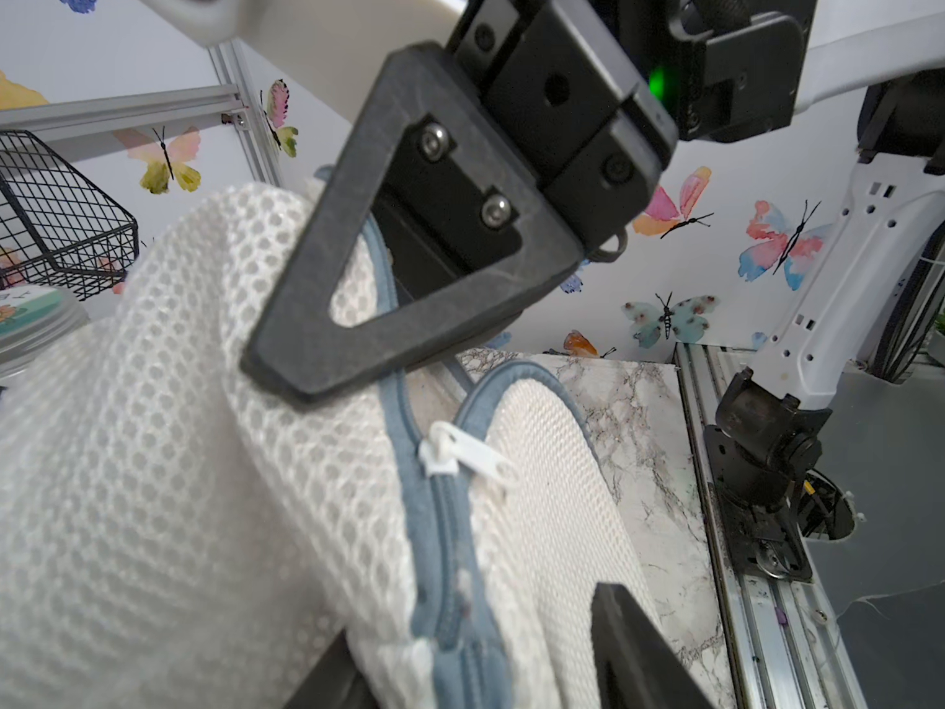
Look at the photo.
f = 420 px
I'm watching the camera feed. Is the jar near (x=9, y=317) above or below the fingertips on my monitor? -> above
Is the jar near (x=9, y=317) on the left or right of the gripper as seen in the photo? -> left
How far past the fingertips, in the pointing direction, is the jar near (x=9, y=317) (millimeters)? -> 156
